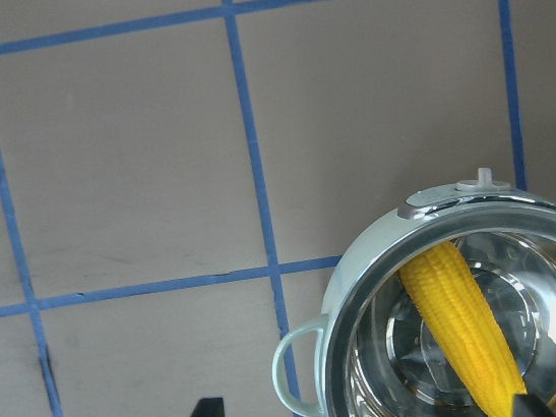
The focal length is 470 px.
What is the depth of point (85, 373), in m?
0.463
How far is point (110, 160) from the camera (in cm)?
43.8
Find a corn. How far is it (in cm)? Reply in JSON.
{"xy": [443, 291], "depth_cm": 35.3}
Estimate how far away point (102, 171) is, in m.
0.439
